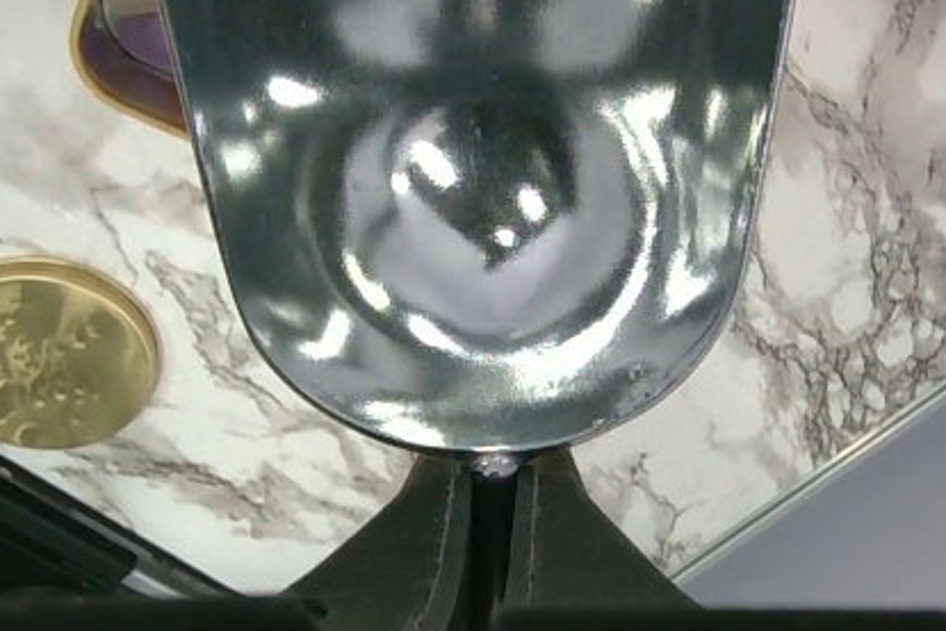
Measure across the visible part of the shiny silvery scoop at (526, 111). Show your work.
Real span: about 6.2 cm
Edges: (188, 111), (769, 111)
Apparent span = 769 - 188 = 581 px
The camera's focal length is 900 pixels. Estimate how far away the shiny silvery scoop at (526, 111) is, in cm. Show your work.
Distance from the camera = focal length * real span / apparent span = 900 * 6.2 / 581 = 9.6 cm
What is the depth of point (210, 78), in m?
0.091
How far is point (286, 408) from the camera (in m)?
0.400
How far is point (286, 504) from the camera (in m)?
0.429
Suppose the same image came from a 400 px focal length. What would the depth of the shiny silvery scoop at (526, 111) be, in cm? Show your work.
Distance from the camera = focal length * real span / apparent span = 400 * 6.2 / 581 = 4.3 cm
